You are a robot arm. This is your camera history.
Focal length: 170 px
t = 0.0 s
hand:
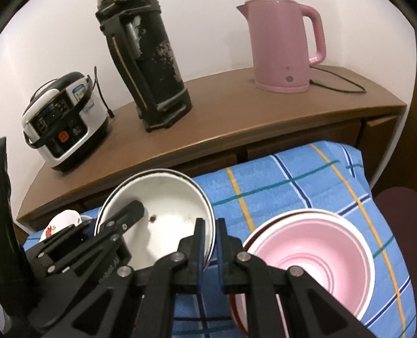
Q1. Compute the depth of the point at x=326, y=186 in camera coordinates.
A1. around 197mm

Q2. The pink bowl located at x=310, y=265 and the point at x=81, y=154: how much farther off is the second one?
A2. around 186mm

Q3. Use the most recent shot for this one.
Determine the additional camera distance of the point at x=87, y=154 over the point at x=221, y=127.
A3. around 71mm

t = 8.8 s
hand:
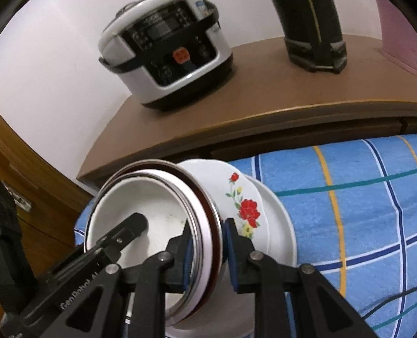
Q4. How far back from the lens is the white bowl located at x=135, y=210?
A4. around 152mm

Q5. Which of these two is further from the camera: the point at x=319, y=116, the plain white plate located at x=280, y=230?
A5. the point at x=319, y=116

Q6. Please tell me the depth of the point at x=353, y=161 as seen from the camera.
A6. around 142mm

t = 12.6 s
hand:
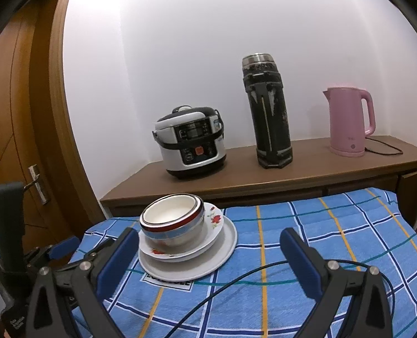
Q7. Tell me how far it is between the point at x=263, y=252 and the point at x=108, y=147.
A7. around 648mm

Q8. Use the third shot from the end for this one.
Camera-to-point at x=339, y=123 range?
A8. around 274mm

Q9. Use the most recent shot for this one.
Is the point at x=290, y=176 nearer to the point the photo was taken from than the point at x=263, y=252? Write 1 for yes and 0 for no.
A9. 0

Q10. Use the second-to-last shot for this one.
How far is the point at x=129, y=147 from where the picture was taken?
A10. around 281mm

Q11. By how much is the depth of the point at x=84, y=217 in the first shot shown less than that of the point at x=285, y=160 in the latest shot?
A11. 216mm

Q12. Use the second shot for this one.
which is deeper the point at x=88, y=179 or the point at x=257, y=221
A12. the point at x=88, y=179

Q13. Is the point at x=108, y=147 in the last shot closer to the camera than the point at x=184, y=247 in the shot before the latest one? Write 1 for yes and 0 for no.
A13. 0

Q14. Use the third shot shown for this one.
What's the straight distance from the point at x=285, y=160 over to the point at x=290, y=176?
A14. around 85mm

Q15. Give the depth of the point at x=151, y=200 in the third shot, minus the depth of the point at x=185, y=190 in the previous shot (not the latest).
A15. 361mm

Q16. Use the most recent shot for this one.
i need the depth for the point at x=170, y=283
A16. around 223mm

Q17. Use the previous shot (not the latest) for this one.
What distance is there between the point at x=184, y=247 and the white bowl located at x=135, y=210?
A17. around 90mm

